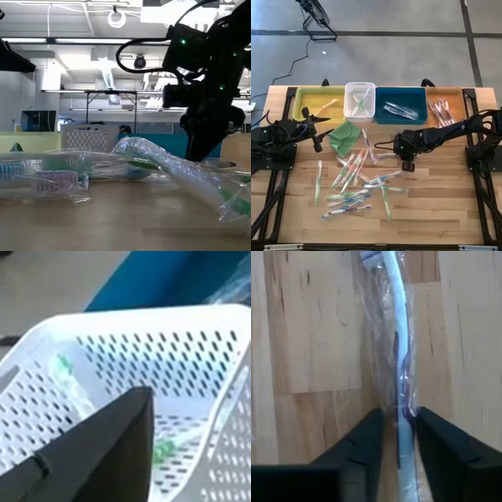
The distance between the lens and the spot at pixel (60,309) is 2.615 metres.
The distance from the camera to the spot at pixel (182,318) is 0.352 metres.
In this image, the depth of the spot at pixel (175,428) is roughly 0.392 metres.
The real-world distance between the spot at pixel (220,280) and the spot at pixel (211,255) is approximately 0.054 metres.
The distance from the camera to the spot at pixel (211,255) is 0.558 metres.
